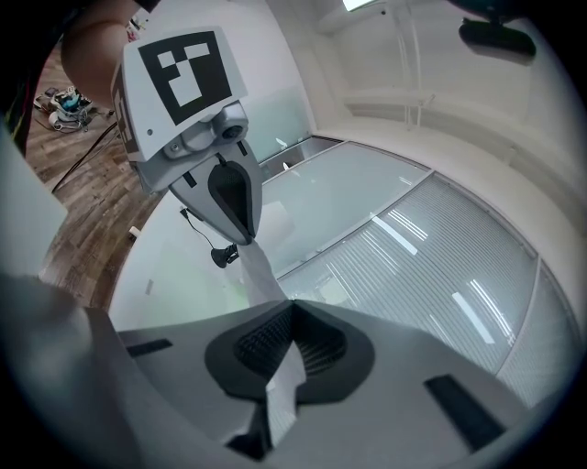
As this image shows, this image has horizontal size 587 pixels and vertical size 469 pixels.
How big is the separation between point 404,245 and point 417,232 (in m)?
0.10

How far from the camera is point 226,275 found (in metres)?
0.44

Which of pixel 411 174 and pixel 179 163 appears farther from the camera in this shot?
pixel 411 174

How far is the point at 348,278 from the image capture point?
0.52 m

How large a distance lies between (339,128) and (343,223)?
65.19 inches

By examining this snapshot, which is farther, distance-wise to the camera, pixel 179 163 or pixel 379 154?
pixel 379 154

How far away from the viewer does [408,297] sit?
14.76 inches

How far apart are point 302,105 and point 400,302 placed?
205.6 cm

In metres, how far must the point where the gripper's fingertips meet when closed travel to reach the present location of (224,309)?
0.35

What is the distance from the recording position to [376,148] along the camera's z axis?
1018 mm

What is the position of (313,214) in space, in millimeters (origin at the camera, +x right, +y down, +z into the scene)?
(108, -115, 800)

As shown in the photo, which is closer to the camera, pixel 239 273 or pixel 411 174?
pixel 239 273

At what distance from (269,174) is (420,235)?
5.463ft

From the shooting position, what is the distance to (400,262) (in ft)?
1.52

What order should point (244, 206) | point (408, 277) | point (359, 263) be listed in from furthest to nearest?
point (359, 263) → point (408, 277) → point (244, 206)

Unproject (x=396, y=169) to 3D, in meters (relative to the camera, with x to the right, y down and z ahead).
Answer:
(0.713, -0.459, 0.790)

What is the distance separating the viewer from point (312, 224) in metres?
0.76

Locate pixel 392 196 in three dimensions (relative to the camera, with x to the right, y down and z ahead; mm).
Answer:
(549, -215, 675)

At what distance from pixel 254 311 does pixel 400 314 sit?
0.51 metres

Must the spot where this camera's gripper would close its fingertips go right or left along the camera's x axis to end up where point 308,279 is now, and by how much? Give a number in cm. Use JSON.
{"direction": "right", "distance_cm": 6.7}

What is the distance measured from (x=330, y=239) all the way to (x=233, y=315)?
62.3 centimetres

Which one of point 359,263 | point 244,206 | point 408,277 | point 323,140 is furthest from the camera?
point 323,140

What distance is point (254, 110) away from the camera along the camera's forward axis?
4.046 ft

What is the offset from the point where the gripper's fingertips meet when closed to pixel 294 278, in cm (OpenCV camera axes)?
(0.8, 14.5, 49.3)

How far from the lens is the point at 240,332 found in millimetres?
56

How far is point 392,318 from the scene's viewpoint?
361 millimetres

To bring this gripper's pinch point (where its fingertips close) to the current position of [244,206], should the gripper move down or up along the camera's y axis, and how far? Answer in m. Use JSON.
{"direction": "up", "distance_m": 0.084}
